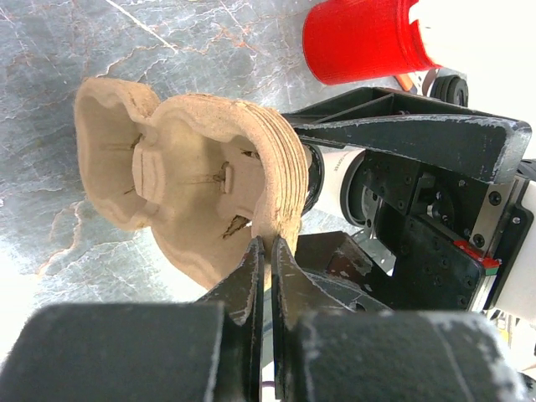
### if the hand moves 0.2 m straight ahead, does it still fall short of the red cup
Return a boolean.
true

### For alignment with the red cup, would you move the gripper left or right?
right

